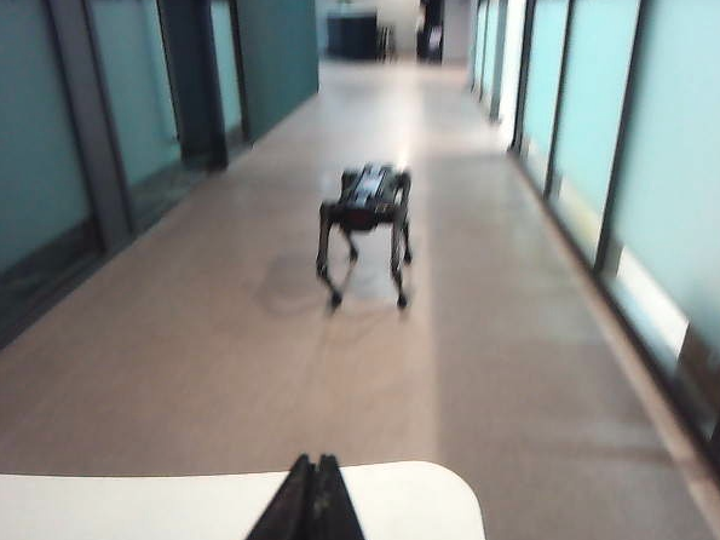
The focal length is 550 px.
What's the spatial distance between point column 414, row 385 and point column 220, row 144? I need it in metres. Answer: 3.20
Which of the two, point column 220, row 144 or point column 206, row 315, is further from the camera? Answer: point column 220, row 144
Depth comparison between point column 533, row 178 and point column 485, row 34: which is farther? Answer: point column 485, row 34
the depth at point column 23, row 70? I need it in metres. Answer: 2.26
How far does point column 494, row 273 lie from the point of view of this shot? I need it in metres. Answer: 2.57
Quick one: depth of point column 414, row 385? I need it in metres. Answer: 1.82
